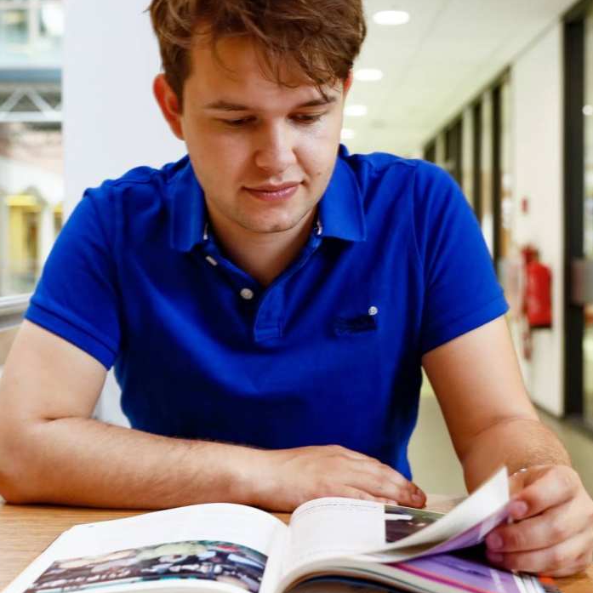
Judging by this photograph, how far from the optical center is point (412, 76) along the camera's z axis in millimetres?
7518

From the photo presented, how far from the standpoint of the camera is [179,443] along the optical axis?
1.08 m

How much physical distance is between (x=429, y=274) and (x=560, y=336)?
15.9 ft

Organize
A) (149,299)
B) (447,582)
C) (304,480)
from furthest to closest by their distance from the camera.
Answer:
(149,299)
(304,480)
(447,582)

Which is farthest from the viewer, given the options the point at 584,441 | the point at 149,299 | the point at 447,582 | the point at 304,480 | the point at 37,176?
the point at 584,441

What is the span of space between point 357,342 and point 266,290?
0.15 m

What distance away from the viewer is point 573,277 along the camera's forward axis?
18.8ft

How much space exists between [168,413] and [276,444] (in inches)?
6.8

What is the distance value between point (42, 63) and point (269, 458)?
6.33ft

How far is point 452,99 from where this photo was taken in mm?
8625

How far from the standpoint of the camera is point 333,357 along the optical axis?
1250 mm

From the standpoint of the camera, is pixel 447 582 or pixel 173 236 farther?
pixel 173 236

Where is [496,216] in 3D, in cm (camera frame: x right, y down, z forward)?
(188, -75, 827)

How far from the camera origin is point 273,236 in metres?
1.28

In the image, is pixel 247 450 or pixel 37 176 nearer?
pixel 247 450

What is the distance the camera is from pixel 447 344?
127cm

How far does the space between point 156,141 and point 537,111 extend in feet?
15.9

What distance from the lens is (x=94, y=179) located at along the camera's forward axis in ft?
6.83

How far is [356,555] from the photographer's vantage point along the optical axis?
0.70 meters

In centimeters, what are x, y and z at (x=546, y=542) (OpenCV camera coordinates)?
(23, 22, 81)

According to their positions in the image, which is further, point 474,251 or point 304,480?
point 474,251

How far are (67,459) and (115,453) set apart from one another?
0.20ft

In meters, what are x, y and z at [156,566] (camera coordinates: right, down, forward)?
(-0.12, 0.23, 0.77)
